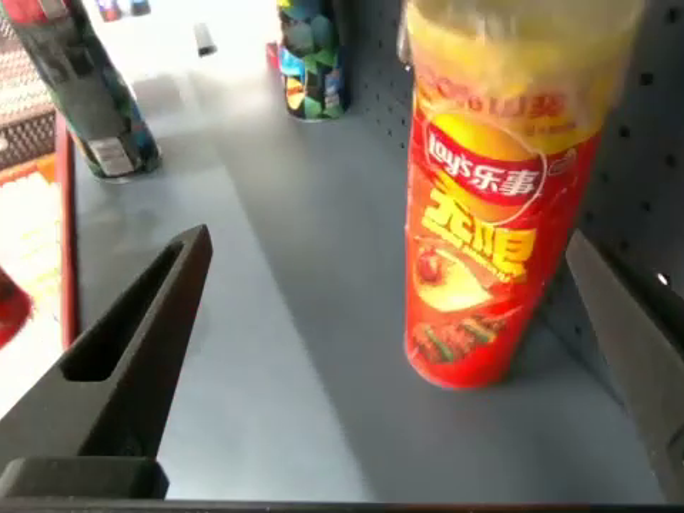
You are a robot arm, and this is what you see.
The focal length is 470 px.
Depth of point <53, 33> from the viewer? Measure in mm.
351 millimeters
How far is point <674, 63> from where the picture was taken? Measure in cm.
17.7 centimeters
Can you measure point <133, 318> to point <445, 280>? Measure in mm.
156 millimeters
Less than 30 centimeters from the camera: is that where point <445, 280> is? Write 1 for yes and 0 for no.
1
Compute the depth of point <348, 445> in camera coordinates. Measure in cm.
28.6 centimeters
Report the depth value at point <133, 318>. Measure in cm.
9.4 centimeters
